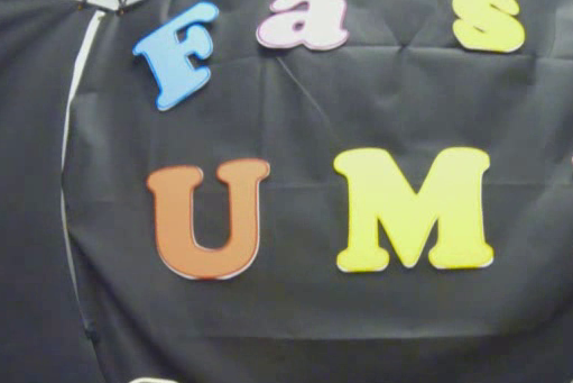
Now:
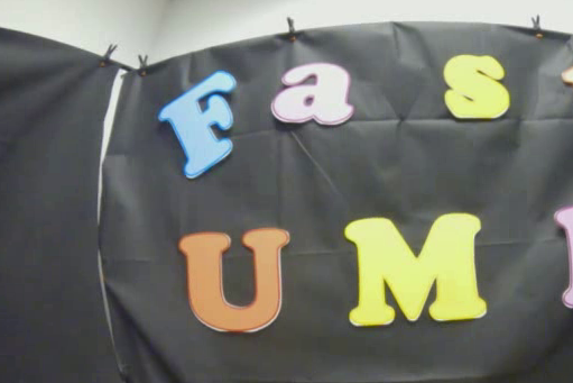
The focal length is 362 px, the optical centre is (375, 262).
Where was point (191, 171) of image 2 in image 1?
[163, 103]
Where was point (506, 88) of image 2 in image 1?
[521, 23]
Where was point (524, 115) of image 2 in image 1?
[540, 52]
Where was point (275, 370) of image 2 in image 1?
[252, 323]
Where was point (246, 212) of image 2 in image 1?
[222, 143]
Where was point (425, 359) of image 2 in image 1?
[422, 313]
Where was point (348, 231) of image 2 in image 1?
[337, 163]
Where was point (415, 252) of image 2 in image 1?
[414, 188]
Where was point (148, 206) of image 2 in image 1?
[116, 142]
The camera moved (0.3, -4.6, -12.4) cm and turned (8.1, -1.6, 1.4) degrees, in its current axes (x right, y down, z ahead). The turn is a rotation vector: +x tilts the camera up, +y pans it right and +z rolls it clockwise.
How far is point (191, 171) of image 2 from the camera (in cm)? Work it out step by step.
In image 1: (163, 103)
Lens distortion: too large to triangulate
Depth by eye ≈ 91.3 cm
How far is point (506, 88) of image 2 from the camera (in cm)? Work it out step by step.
In image 1: (521, 23)
Lens distortion: too large to triangulate
Depth by eye ≈ 91.8 cm
